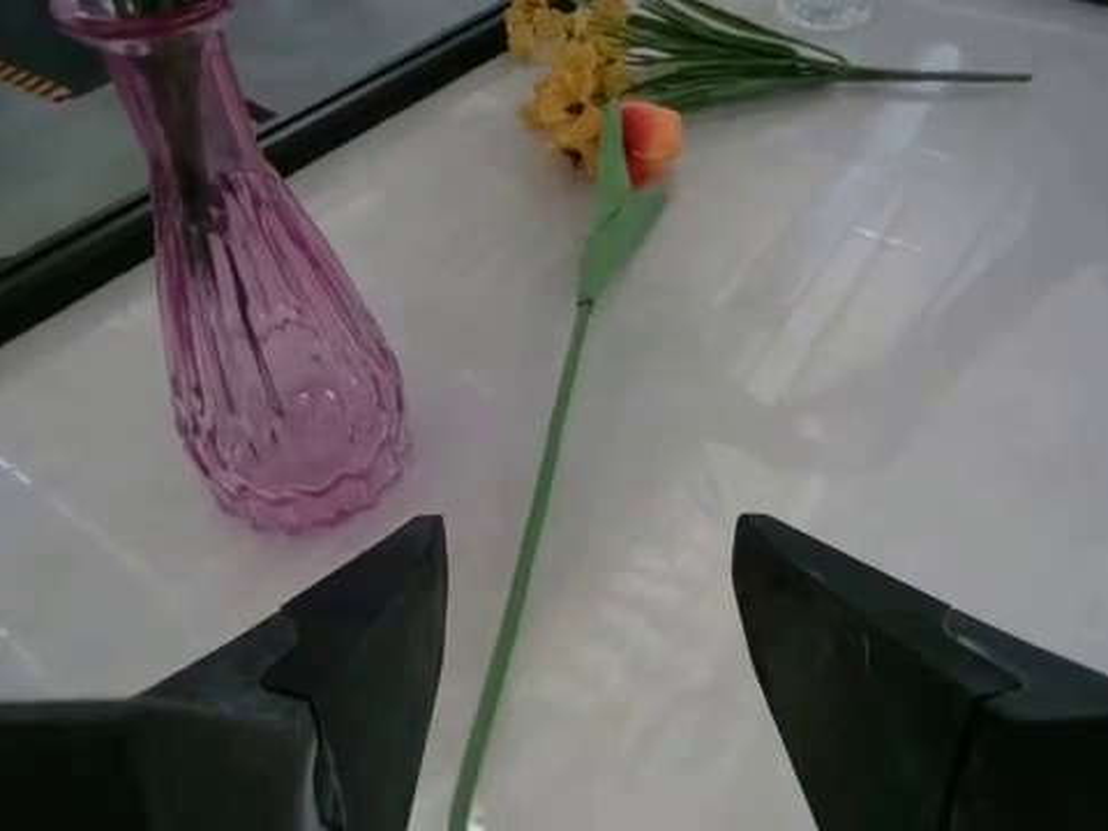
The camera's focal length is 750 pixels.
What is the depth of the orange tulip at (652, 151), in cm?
33.3
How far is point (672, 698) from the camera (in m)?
0.20
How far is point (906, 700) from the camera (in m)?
0.07
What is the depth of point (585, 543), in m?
0.23
